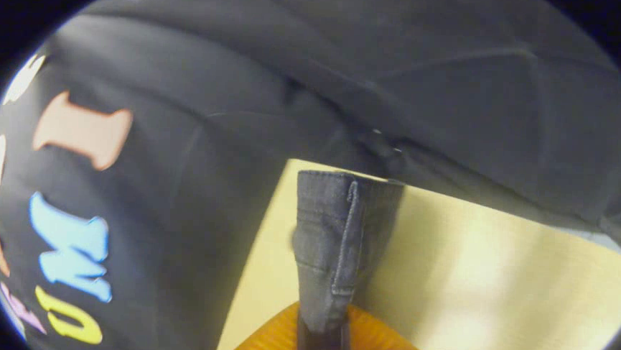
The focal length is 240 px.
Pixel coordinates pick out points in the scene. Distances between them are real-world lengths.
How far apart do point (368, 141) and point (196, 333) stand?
93.1 centimetres

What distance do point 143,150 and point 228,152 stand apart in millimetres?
208

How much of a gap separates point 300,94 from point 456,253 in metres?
0.527

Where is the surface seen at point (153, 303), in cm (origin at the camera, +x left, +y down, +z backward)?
(44.3, 37.0, -42.0)

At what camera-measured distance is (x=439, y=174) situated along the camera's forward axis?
76.8cm

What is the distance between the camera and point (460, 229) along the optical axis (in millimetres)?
165

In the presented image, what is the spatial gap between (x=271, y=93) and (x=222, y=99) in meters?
0.117

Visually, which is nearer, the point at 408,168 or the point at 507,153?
the point at 507,153

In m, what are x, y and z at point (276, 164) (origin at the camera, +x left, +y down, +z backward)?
(0.087, -0.030, -0.579)

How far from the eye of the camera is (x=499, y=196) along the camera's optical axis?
0.608 meters

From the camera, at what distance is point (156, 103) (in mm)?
407

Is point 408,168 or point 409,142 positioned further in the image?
point 408,168

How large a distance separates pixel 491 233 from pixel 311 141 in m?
0.551

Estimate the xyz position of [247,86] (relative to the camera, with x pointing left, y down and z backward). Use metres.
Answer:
(0.147, -0.239, -0.490)

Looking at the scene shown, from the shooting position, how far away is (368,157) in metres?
0.870

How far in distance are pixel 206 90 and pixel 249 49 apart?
0.141 meters

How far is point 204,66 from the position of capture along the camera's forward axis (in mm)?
432

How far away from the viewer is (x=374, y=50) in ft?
1.130

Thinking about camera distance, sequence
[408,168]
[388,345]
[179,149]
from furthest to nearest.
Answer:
[408,168] > [179,149] > [388,345]

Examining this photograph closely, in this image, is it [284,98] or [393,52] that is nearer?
[393,52]

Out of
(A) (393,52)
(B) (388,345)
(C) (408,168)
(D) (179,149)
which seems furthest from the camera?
(C) (408,168)

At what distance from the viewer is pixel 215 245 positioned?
50.3cm

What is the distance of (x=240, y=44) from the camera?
1.385 ft
